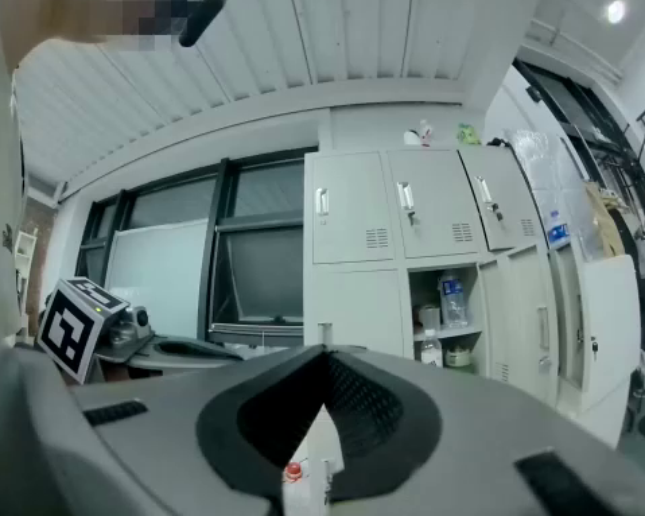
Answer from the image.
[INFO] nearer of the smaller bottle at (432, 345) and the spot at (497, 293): The spot at (497, 293)
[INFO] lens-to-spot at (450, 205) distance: 609 millimetres
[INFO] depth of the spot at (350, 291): 603 millimetres
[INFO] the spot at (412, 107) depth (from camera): 1252 millimetres
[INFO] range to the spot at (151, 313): 1563 millimetres
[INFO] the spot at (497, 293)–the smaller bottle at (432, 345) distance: 247 millimetres
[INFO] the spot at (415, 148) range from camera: 674 millimetres
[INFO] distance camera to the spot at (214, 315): 1410 millimetres
